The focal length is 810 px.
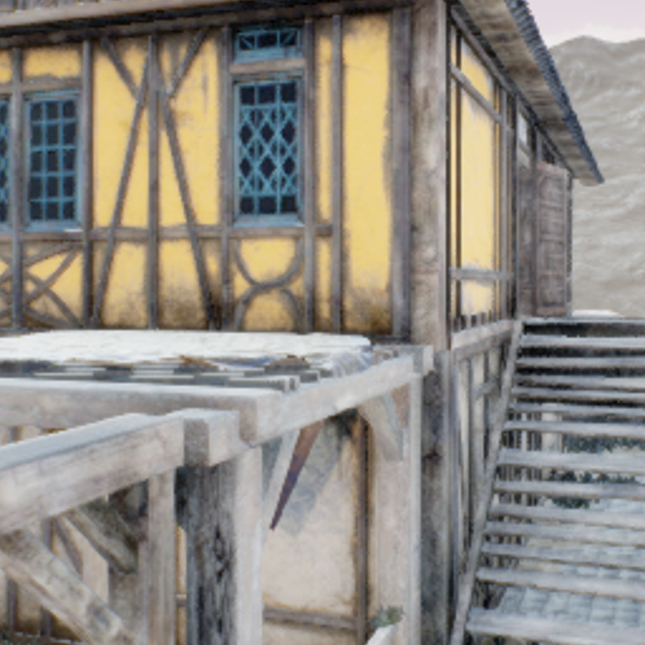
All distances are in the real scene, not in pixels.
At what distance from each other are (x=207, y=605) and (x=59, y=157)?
536cm

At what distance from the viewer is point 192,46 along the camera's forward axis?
23.7 ft

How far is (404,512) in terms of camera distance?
247 inches

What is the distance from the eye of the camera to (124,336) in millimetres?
6579

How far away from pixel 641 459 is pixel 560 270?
4.75 metres

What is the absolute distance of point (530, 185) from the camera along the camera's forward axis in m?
11.0

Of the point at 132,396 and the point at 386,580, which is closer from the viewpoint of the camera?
the point at 132,396

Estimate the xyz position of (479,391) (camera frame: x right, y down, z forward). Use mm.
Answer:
(1582, 653, 7835)

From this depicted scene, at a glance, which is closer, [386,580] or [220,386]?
[220,386]

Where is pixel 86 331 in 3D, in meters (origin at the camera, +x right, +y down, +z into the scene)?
(-1.98, 0.04, 7.23)

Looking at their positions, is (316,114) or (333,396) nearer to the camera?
(333,396)

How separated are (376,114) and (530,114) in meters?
5.12

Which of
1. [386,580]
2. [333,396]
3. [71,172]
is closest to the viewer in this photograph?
[333,396]

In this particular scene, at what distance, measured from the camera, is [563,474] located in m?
13.5

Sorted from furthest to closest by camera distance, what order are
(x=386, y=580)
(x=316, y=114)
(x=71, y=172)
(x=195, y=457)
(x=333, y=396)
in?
(x=71, y=172) > (x=316, y=114) > (x=386, y=580) > (x=333, y=396) > (x=195, y=457)

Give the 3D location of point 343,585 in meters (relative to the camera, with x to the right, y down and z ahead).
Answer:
(0.22, 2.21, 6.99)

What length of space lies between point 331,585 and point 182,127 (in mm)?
4231

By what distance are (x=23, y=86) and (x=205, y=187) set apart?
2.20m

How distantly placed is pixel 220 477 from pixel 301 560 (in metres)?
3.67

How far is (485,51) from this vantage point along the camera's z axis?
26.1 feet

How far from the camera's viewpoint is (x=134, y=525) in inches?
129

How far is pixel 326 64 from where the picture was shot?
6779mm

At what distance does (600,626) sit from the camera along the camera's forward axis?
254 inches
